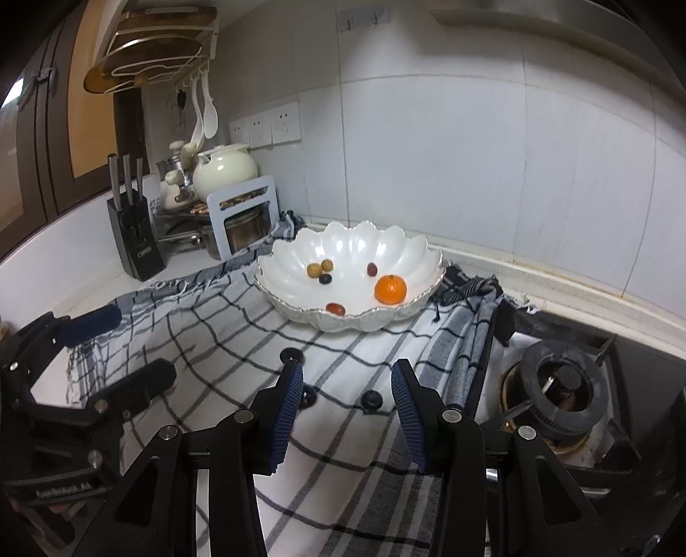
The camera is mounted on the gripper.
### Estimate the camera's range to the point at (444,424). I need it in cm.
7.1

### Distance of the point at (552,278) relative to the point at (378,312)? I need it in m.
0.334

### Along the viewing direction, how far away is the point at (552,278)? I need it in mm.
354

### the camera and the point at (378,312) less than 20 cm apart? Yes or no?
No.

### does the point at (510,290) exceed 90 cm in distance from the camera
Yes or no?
No.

